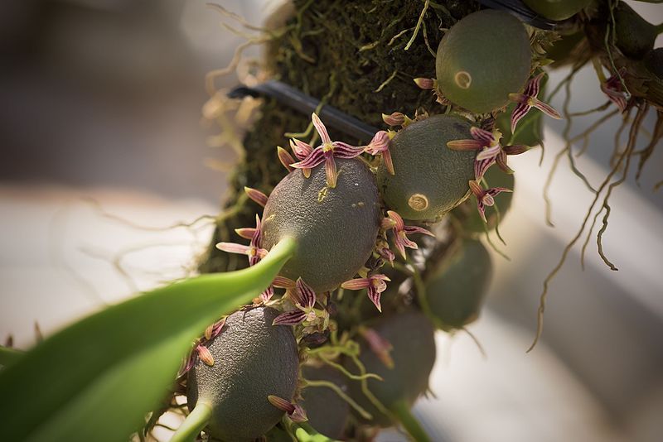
Operator: Is the green pseudobulb at (325,223) more than 10 mm in width? (yes/no)
Robot: yes
Operator: Distance from the aerial root at (587,218) to the green pseudobulb at (325,223)?
Robot: approximately 62 mm
Operator: What distance separates the green pseudobulb at (325,223) from the camera?
Robot: approximately 182 mm
Operator: i need the depth for the aerial root at (587,218)
Robot: approximately 202 mm
